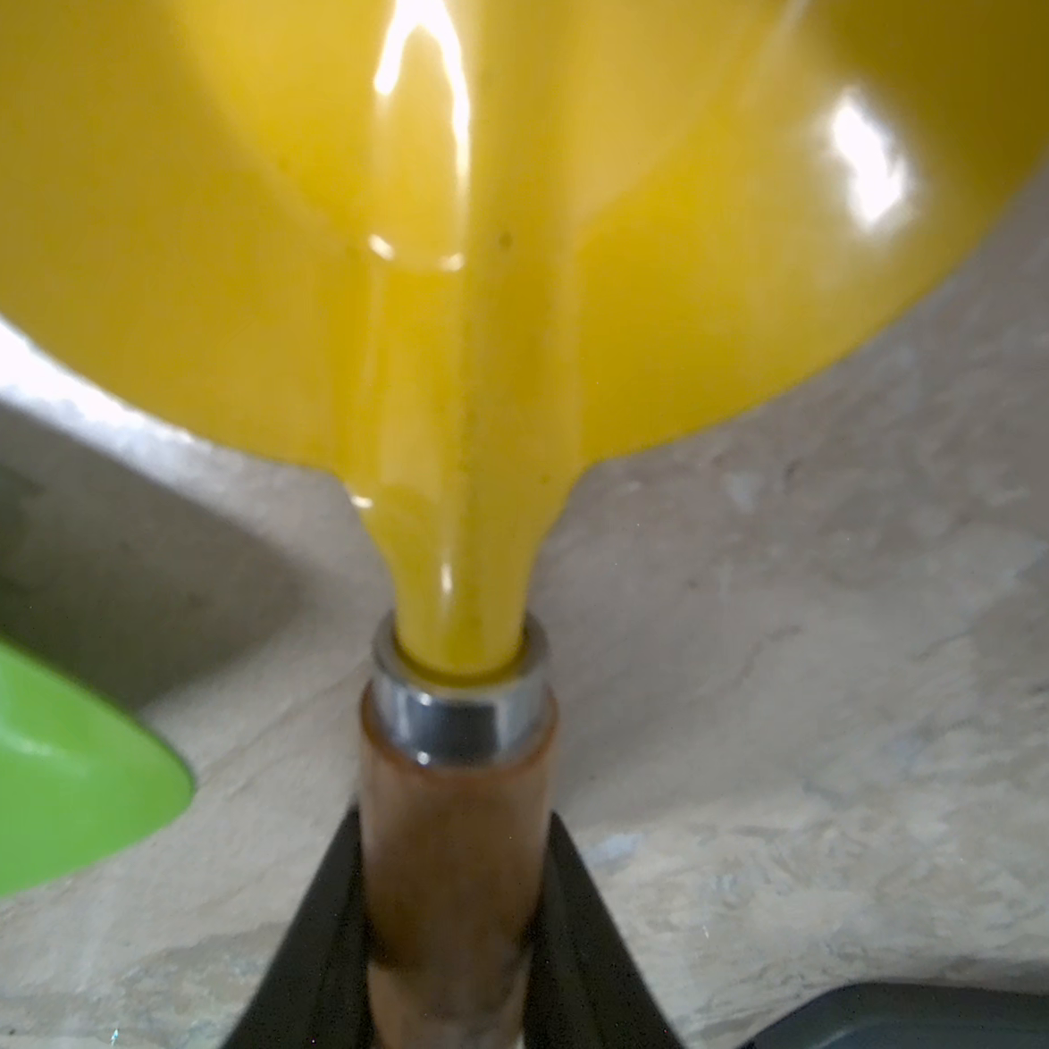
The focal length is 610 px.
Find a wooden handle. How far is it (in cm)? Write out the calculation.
Location: (462, 902)
Edge pixels: (362, 868), (540, 879)
Size in the image = √((540 − 362)² + (879 − 868)²) = 178 px
True size ≈ 2.1 cm
Distance from the camera = focal length × true size / size in the image = 610 × 2.1 / 178 = 7.2 cm
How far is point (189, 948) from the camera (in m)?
0.113
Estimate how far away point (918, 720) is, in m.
0.095
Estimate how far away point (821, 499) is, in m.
0.071
